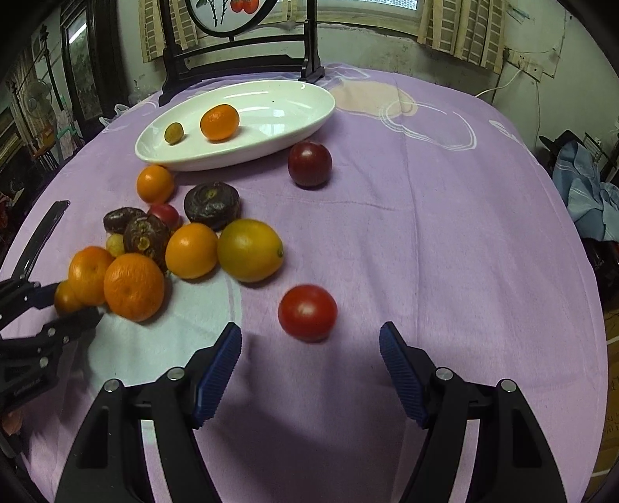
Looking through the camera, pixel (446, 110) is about 12 in away.
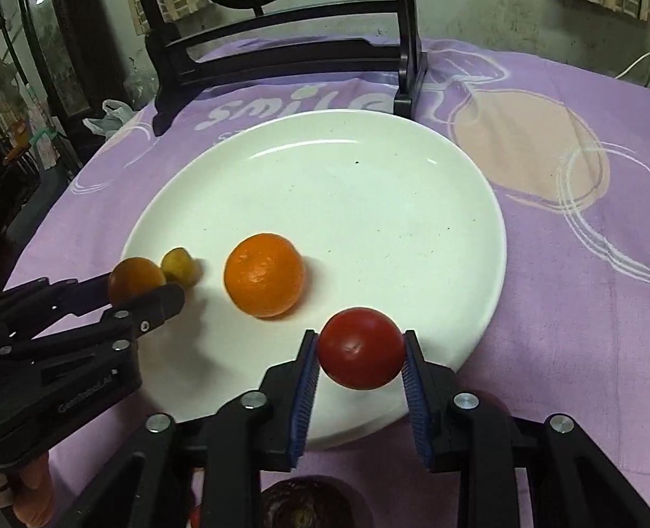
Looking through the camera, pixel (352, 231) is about 8 in away.
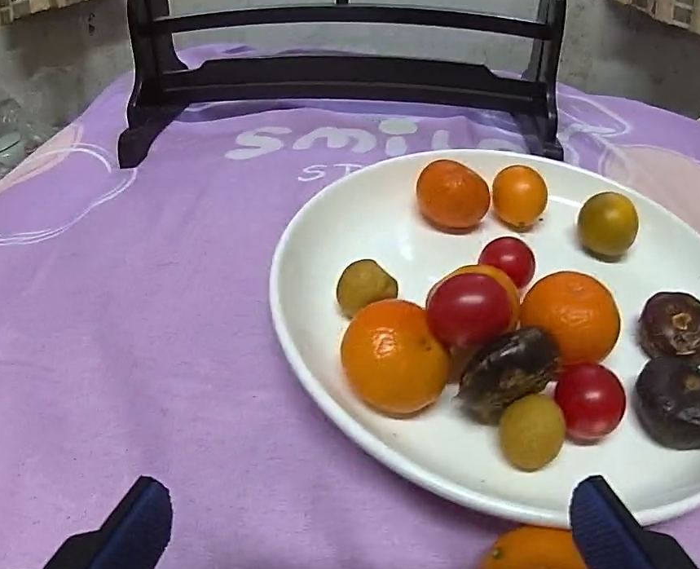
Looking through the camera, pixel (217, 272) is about 10 in away.
